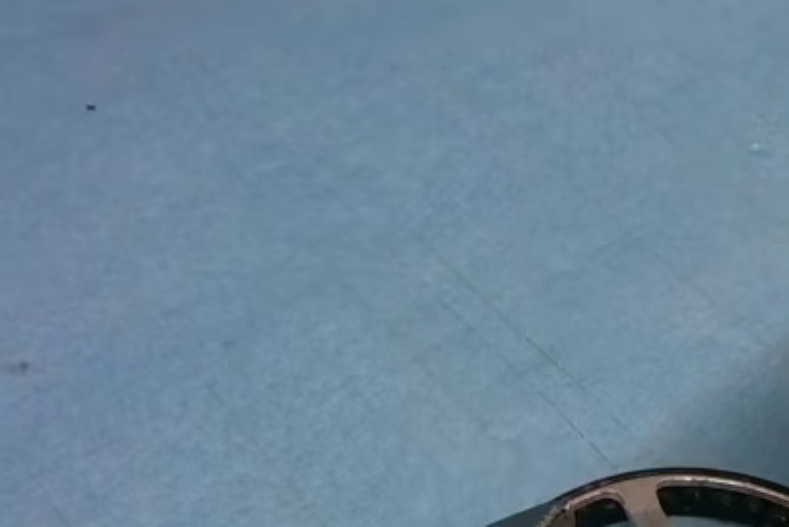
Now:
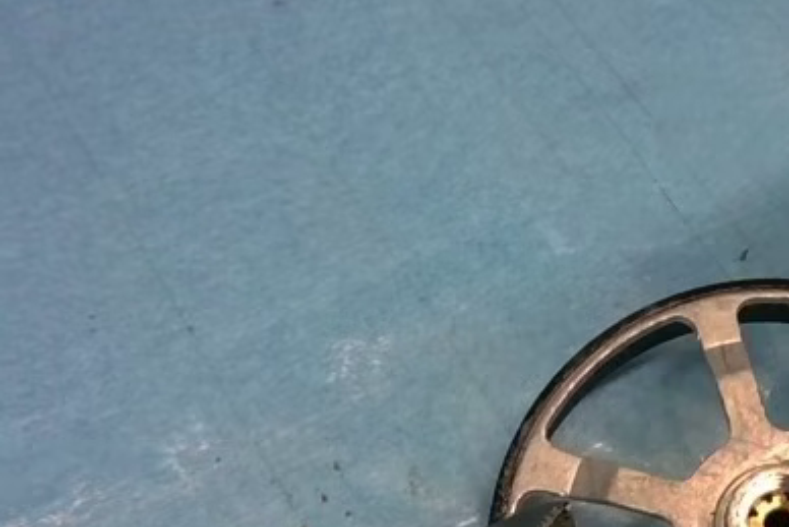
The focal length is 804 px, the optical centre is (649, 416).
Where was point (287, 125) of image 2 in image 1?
[244, 455]
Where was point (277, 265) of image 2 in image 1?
out of view
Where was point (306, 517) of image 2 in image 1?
out of view
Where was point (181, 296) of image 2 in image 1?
out of view
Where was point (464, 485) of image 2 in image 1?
out of view
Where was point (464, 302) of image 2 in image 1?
out of view
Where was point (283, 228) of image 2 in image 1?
out of view
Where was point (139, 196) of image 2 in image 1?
out of view
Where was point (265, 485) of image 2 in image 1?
out of view
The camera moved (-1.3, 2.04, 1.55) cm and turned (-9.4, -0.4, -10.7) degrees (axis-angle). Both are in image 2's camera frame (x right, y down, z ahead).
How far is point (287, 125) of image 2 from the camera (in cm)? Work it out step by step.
In image 1: (244, 455)
Lens distortion: small
With the camera's turn undone = (244, 455) rotated by (9.4, 0.4, 10.7) degrees = (258, 247)
Shift in y = 247 - 125 = 122 px
Pixels from centre = 247 - 416 = -169 px
Depth = (focal length * move down - pixels from centre * move ahead) / shift = (804 * 2.04 - (-169) * 1.55) / 122 = (1640.16 - (-261.95)) / 122 = 1902.11 / 122 = 15.6 cm
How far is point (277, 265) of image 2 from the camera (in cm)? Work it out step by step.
In image 1: out of view, so can't triangulate
Depth by eye ≈ 13.9 cm
